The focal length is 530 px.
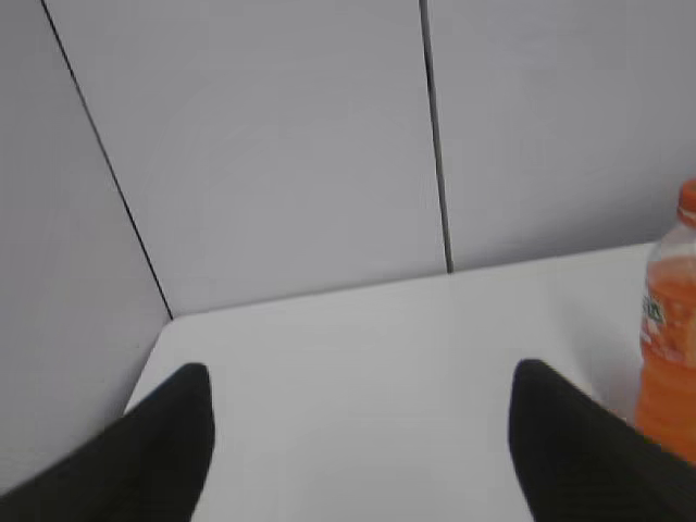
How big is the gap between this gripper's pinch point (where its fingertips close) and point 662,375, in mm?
361

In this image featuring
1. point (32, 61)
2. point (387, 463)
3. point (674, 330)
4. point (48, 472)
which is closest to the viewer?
point (48, 472)

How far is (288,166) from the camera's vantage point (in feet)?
2.244

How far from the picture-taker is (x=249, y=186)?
69.6 cm

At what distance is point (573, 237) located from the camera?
74.7 centimetres

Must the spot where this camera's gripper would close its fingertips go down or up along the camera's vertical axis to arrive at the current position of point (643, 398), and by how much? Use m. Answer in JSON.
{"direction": "down", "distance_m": 0.087}

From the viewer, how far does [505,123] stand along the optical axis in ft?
2.182

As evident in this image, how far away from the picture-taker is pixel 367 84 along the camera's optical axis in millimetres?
637

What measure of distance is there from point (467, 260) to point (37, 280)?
1.722ft

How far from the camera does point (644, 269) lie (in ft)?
2.197

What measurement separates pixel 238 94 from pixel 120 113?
0.483 ft

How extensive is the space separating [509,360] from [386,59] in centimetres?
36.6

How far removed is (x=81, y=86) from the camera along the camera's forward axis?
63.7 centimetres

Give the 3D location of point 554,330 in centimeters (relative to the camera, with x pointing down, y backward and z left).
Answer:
(9.7, -60.1, -23.0)

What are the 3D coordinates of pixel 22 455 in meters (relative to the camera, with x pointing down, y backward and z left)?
(0.191, -0.487, 0.294)

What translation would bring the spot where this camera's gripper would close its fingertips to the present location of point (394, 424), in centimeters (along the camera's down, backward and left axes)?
(14.2, -40.3, -4.2)

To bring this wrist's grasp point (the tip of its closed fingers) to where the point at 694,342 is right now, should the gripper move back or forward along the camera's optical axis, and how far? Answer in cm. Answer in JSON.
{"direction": "forward", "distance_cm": 24.6}

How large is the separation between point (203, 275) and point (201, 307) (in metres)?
0.053

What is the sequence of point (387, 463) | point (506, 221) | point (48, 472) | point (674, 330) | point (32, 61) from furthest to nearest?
point (506, 221) > point (32, 61) > point (387, 463) > point (674, 330) > point (48, 472)

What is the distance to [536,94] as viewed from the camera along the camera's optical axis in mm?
649

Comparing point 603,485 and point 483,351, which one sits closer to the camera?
point 603,485

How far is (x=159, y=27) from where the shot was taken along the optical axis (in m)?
0.607

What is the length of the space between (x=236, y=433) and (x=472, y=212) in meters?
0.407

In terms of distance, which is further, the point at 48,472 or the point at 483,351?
the point at 483,351

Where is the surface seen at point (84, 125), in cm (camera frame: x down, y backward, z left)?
(-14.1, -64.4, 31.5)

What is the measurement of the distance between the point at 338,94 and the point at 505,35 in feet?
0.660

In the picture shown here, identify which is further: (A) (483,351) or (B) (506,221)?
(B) (506,221)
